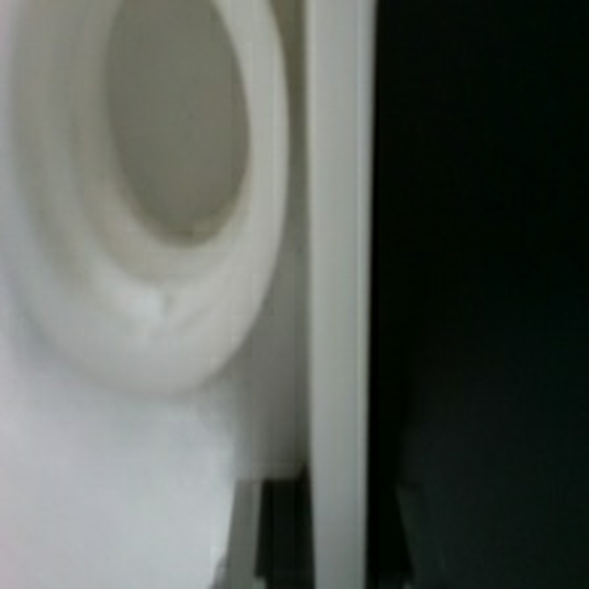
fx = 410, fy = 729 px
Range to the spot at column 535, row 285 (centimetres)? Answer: 8.4
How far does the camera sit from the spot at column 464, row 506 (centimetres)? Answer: 8.0
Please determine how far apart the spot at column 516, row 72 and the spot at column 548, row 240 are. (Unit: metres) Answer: 0.020
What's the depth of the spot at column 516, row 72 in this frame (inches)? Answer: 3.0
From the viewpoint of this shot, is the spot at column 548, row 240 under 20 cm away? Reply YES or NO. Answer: YES
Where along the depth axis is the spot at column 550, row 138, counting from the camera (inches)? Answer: 3.1
